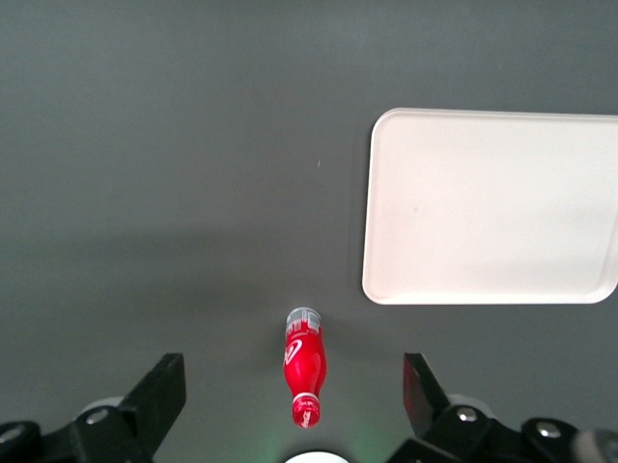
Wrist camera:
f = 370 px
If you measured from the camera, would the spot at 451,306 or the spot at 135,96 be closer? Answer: Going with the spot at 135,96.
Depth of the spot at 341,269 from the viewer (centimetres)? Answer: It's about 53.1 cm away.
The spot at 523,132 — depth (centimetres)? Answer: It's 48.6 cm away.
